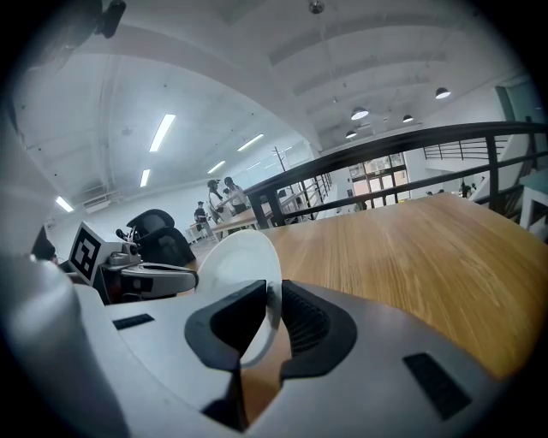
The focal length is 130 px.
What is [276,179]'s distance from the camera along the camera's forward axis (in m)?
0.697

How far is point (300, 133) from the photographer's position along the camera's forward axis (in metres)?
3.184

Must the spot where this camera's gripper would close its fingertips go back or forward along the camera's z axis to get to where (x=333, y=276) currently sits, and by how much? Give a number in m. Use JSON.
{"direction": "forward", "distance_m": 0.127}

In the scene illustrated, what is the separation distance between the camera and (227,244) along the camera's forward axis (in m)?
0.171

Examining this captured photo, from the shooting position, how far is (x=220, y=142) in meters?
4.684

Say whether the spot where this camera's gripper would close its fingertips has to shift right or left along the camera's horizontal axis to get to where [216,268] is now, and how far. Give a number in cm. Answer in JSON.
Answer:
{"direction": "left", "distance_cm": 7.5}

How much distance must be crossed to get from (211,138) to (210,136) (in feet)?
0.473

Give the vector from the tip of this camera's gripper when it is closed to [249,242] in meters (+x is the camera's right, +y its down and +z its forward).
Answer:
(-0.020, -0.025, 0.042)

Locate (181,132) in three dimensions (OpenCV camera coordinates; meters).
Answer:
(-2.739, -2.579, 2.973)

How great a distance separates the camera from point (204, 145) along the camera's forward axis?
423.0 cm

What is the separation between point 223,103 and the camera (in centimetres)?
268.9

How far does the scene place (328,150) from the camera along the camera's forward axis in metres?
6.203

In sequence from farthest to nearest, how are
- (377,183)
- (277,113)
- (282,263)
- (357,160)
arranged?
(377,183)
(277,113)
(357,160)
(282,263)

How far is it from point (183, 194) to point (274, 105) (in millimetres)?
5856

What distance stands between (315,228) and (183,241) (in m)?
0.633

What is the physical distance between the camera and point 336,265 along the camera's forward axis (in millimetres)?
260

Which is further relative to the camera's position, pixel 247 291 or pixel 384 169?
pixel 384 169

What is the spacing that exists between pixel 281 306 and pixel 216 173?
284.43 inches

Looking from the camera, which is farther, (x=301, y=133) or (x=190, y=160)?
(x=190, y=160)

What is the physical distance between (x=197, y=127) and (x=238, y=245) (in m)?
4.687

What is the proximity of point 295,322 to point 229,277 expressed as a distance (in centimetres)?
11.2

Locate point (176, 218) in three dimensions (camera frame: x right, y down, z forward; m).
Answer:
(-4.430, 0.019, 5.199)

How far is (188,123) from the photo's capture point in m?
2.813

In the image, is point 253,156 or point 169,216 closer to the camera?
point 169,216

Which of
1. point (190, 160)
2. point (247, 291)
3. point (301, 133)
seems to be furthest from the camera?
point (190, 160)

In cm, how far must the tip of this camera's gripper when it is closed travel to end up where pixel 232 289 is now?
3.1

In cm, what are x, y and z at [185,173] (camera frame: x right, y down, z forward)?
(-416.1, -214.8, 532.1)
